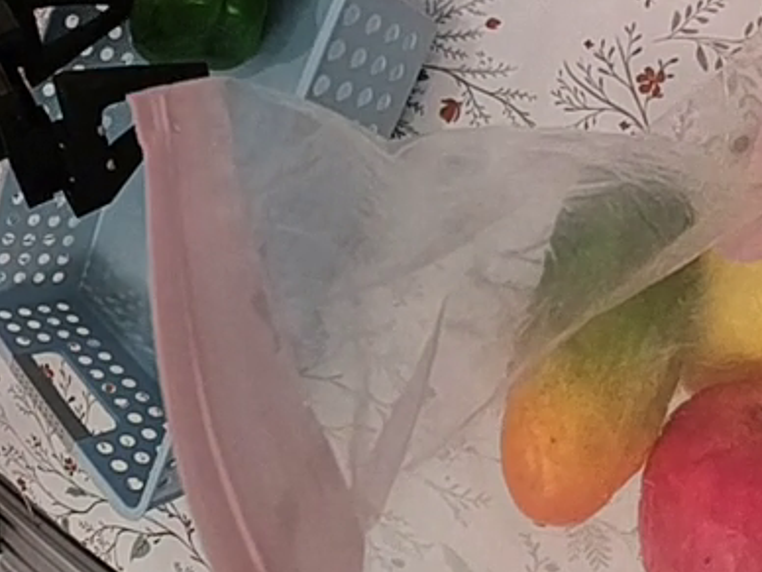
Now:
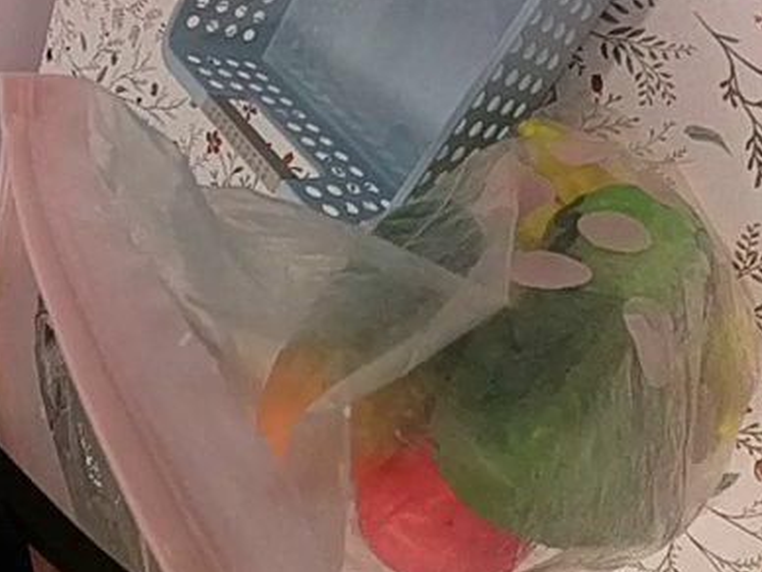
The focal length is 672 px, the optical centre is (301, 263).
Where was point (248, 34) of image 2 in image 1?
[57, 276]
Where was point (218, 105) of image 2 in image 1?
[21, 366]
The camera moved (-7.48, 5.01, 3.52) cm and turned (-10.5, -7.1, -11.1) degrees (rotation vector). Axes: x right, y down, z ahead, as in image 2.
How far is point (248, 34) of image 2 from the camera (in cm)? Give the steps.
In image 1: (57, 276)
Lens distortion: too large to triangulate
Estimated depth ≈ 43.6 cm
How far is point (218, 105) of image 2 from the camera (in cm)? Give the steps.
In image 1: (21, 366)
Lens distortion: too large to triangulate
Estimated depth ≈ 37.1 cm
